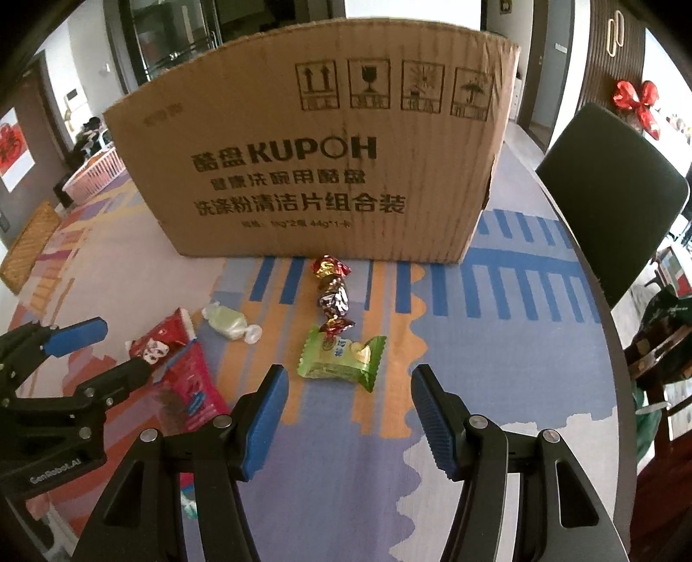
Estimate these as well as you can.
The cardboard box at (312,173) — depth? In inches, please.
Depth: 4.9 inches.

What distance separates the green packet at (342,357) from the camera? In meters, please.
0.133 meters or so.

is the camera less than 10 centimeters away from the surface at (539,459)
yes

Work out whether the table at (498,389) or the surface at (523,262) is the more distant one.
The surface at (523,262) is farther.

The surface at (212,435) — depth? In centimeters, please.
Depth: 6.5 centimeters.

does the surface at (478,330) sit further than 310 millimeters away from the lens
no

